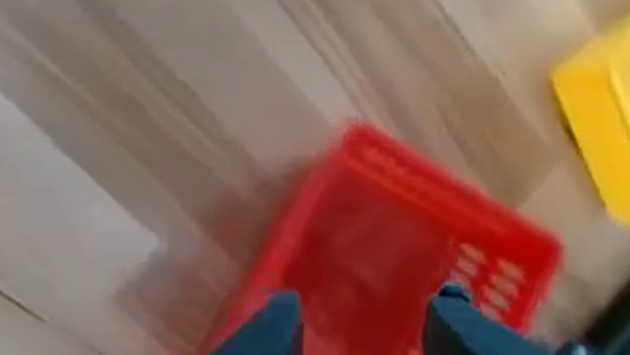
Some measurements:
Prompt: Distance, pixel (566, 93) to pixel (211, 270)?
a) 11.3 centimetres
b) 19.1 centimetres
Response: b) 19.1 centimetres

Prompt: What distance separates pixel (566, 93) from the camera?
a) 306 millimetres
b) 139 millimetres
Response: a) 306 millimetres

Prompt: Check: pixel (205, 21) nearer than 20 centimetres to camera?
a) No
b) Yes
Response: a) No

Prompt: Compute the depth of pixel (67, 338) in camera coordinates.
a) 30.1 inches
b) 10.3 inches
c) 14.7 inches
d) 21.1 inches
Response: b) 10.3 inches

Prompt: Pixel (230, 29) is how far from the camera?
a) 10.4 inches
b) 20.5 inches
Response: a) 10.4 inches

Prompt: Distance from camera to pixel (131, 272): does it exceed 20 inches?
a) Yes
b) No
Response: b) No

